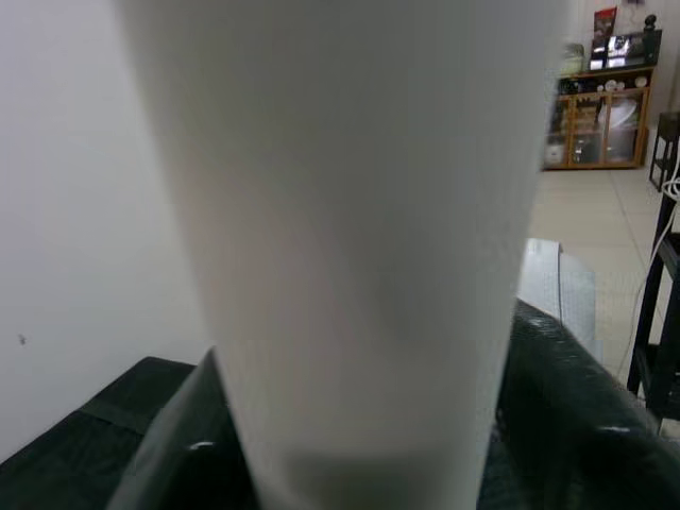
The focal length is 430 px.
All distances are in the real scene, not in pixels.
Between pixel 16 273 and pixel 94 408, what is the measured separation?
182 millimetres

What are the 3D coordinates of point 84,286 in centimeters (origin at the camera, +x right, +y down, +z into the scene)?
(-31.2, 3.7, 51.3)

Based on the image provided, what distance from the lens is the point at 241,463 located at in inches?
2.44

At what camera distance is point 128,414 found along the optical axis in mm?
494

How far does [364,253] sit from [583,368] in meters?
0.04

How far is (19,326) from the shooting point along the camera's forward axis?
453 mm

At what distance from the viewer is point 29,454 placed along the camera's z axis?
0.46m

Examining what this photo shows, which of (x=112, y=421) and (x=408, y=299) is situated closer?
(x=408, y=299)

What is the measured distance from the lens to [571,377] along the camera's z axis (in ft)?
0.21

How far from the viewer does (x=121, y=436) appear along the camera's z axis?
1.519 ft

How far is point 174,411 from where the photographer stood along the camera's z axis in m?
0.06

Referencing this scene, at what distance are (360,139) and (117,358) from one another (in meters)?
0.62

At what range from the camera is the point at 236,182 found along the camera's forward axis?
52 mm

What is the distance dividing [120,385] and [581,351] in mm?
597

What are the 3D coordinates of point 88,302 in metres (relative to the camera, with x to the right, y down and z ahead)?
(-0.310, 0.057, 0.519)

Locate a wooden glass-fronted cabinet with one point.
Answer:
[600,118]

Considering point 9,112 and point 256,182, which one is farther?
point 9,112
